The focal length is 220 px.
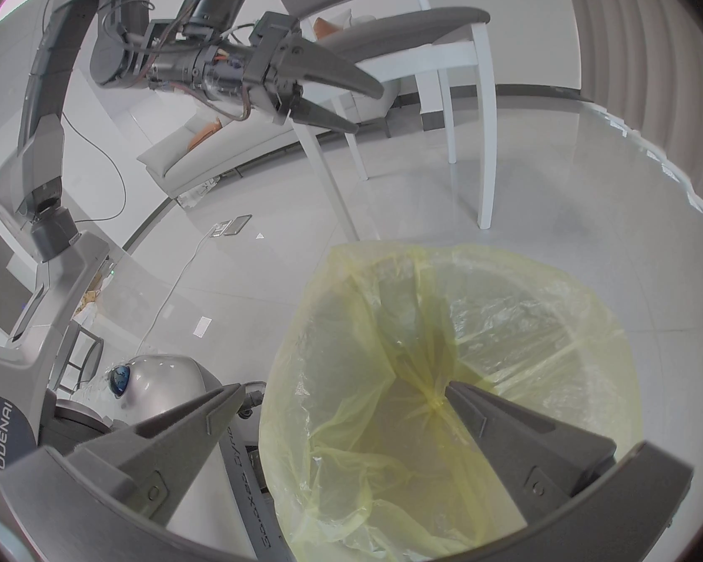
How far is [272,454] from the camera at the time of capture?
10.7cm

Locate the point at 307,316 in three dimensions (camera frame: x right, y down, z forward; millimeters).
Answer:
(-35, 29, 172)

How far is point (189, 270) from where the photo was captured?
2.866 ft

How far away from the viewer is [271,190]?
3.588 feet

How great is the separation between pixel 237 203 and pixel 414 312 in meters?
1.346

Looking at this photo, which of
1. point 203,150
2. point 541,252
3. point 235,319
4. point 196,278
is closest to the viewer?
point 541,252

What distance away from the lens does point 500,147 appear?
67.0 cm

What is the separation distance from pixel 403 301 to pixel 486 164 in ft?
1.206

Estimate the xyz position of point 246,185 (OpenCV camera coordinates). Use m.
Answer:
(-0.740, -0.680, 1.364)

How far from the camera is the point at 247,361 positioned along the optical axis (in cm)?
46.0

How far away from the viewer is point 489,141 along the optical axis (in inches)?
12.50

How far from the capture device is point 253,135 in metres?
1.141

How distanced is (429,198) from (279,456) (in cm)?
67.3

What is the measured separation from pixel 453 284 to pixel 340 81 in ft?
0.572

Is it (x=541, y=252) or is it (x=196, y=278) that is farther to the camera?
(x=196, y=278)

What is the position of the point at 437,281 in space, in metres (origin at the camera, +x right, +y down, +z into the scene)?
(0.072, 0.000, 0.176)

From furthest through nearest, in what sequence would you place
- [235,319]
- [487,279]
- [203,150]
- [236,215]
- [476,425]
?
[203,150]
[236,215]
[235,319]
[487,279]
[476,425]

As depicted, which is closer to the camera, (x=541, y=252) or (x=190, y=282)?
(x=541, y=252)

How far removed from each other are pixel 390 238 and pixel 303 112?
0.411 m

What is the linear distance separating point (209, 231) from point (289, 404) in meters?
1.280

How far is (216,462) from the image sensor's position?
0.462ft

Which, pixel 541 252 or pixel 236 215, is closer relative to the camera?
pixel 541 252

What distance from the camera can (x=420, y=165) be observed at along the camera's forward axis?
746 millimetres
